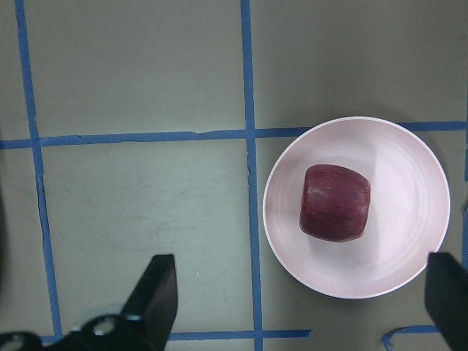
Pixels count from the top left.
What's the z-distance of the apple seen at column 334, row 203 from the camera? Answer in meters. Depth: 0.384 meters.
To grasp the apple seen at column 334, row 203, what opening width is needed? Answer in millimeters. 63 millimeters wide.
